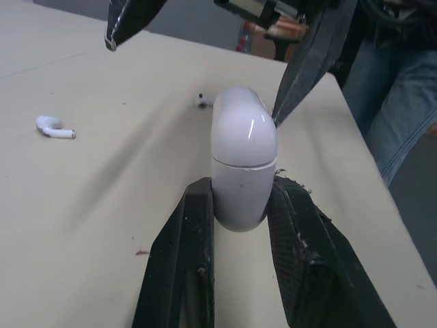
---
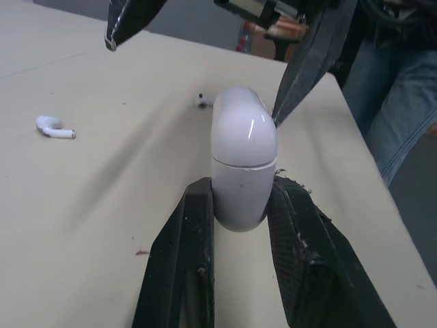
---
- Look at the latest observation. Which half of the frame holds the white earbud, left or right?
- Left
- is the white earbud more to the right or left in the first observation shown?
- Left
